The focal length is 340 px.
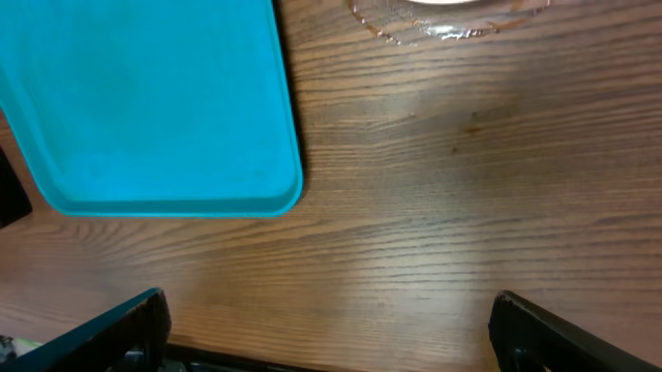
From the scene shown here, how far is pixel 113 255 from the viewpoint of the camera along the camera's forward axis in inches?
18.77

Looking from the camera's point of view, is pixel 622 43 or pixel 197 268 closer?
pixel 622 43

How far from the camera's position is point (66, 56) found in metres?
0.374

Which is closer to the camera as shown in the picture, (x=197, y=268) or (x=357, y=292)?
(x=357, y=292)

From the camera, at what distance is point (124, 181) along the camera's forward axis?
41.2cm

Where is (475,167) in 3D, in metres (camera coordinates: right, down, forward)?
(0.119, -0.014, 0.269)

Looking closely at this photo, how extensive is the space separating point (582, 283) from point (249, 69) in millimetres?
337

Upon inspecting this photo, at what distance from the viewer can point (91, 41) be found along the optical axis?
35.6 centimetres

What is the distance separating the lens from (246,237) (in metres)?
0.377

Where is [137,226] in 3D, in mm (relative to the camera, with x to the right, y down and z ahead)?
(-250, 55, 437)

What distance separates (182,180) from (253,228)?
3.92 inches

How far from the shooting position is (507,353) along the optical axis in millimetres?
86

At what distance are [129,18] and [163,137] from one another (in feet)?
0.397

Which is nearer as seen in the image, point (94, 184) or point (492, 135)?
point (492, 135)

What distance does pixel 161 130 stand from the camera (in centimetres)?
36.3

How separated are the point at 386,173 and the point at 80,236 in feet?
1.530

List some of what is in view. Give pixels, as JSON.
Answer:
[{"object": "wet ring", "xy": [445, 32]}]

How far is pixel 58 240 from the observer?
1.678ft
